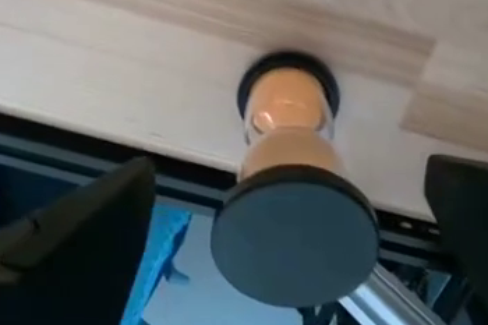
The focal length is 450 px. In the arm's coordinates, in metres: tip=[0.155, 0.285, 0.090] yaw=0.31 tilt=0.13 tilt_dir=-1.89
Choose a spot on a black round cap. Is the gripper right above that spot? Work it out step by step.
Black round cap: at (293, 228)
Where the gripper would land: (298, 159)
Offset right in the image ≈ -0.001 m
Offset up in the image ≈ -0.019 m
Image right, in the arm's axes = (cos(yaw), sin(yaw)) = (cos(0.31), sin(0.31)) = (0.952, 0.305)
Image up, in the arm's axes = (-sin(yaw), cos(yaw)) = (-0.305, 0.952)
Move = offset right × image right + offset up × image up = -0.001 × (0.952, 0.305) + (-0.019) × (-0.305, 0.952) = (0.005, -0.018) m
Target = tip + move = (0.155, 0.285) + (0.005, -0.018) = (0.160, 0.267) m
Length of the move = √(0.005² + (-0.018)²) = 0.019 m
Lined up (within 0.02 m)? 0.019 < 0.02, so yes
